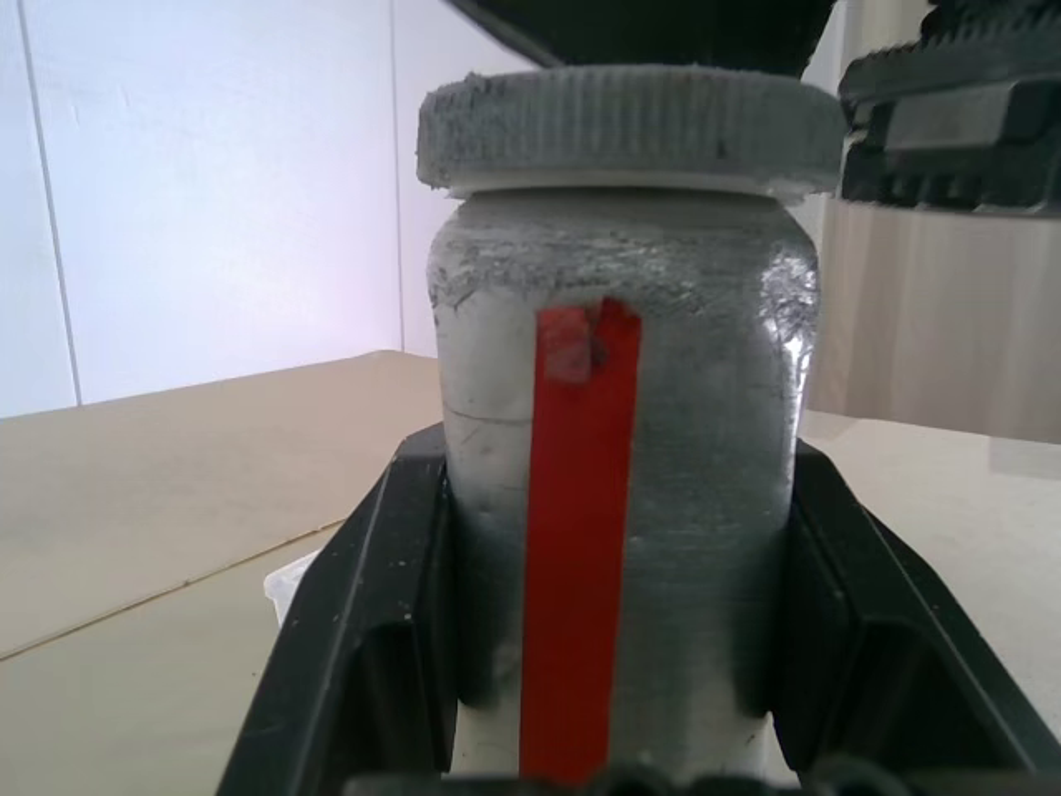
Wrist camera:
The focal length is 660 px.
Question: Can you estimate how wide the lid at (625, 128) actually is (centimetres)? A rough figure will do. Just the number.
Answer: 1

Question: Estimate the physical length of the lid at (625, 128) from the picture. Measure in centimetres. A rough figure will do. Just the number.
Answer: 4

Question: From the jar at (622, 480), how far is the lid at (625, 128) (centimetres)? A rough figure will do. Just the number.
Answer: 3

